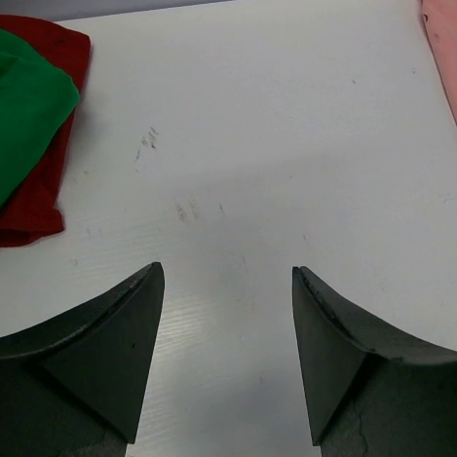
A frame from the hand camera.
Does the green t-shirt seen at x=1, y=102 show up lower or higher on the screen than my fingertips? higher
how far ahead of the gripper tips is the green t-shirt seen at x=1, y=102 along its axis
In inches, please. ~7.3 inches
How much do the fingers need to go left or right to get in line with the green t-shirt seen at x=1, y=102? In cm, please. 18.9 centimeters left
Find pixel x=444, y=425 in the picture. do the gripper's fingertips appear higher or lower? higher
